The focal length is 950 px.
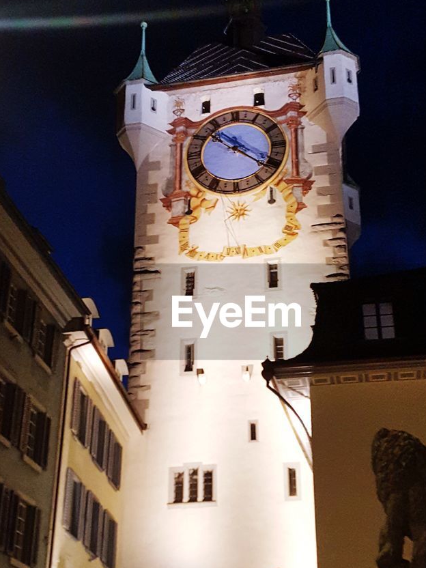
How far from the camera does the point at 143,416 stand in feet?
107

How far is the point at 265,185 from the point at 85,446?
13747 millimetres

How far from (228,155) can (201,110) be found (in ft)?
8.67

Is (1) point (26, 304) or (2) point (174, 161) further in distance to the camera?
(2) point (174, 161)

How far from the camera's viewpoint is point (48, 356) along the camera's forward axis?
951 inches

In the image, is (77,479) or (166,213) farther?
(166,213)

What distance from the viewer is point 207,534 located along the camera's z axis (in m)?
30.2

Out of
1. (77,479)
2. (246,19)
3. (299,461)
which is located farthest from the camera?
(246,19)

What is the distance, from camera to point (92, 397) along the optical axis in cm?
2750

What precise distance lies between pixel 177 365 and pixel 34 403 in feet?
36.0

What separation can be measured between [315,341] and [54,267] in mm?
6715

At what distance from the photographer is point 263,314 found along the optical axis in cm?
3348

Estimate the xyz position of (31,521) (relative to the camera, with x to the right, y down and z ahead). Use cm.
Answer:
(-418, 548, 2185)

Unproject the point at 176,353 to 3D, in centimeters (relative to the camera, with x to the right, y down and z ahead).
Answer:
(-129, 246, 3358)

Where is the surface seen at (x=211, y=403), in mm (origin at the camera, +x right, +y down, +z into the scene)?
(-35, 4094, 32283)

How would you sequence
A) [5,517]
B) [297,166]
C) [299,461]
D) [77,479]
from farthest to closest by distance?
[297,166], [299,461], [77,479], [5,517]

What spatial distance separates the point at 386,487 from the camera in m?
10.0

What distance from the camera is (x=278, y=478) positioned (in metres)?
30.4

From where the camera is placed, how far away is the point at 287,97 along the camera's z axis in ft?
124

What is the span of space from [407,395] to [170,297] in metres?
14.3

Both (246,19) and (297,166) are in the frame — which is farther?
(246,19)

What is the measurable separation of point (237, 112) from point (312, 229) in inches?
255

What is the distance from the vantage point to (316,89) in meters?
37.6
